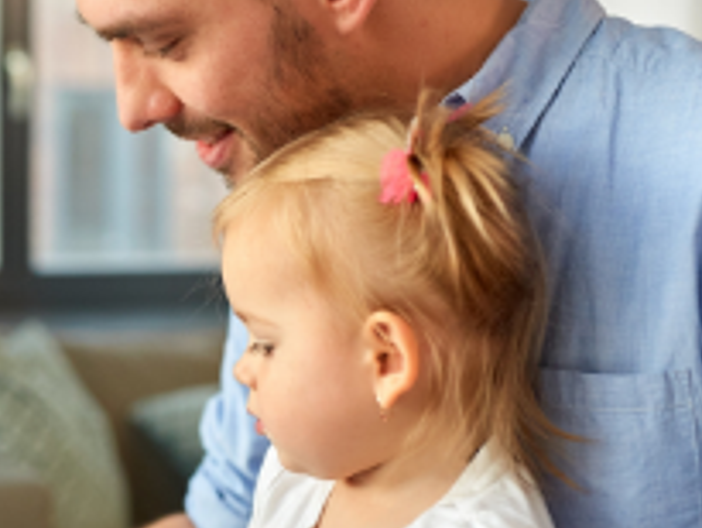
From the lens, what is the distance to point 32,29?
144 inches

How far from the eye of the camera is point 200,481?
1329mm

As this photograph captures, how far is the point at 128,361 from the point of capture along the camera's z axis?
11.1ft

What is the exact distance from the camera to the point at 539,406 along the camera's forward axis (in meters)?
1.03

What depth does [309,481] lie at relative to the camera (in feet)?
3.57

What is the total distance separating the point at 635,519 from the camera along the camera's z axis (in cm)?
100

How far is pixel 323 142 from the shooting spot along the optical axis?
1.04 meters

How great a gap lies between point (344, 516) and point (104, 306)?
2868mm

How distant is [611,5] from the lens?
13.9 feet

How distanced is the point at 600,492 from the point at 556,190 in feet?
0.60

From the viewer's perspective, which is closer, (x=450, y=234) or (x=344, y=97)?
(x=450, y=234)

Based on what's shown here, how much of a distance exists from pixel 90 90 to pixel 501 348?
285cm

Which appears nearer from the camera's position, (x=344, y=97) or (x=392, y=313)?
(x=392, y=313)

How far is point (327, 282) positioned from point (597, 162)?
0.18 metres

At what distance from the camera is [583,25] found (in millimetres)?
1110

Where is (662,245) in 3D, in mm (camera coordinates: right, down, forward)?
(172, -10, 1008)

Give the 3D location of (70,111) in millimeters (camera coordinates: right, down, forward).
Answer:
(-609, -334, 3737)

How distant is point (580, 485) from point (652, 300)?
0.37 ft

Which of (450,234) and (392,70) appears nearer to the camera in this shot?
(450,234)

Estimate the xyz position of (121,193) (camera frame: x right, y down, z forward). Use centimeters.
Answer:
(-51, -16, 383)

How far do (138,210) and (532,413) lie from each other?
9.54ft
